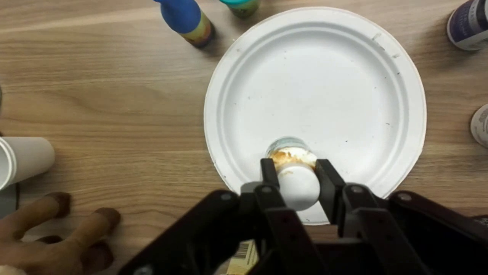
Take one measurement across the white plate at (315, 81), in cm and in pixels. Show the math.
Physical size ≈ 21.5 cm
Edge pixels: (206, 98), (425, 104)
Size in pixels = √((425 - 206)² + (104 - 98)²) = 219 px
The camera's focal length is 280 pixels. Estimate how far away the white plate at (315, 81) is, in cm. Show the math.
Depth = focal length × physical size / size in pixels = 280 × 21.5 / 219 = 27.5 cm
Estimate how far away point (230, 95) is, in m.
0.302
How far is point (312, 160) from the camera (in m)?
0.169
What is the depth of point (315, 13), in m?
0.273
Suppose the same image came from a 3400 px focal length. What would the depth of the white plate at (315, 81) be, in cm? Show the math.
Depth = focal length × physical size / size in pixels = 3400 × 21.5 / 219 = 333.8 cm
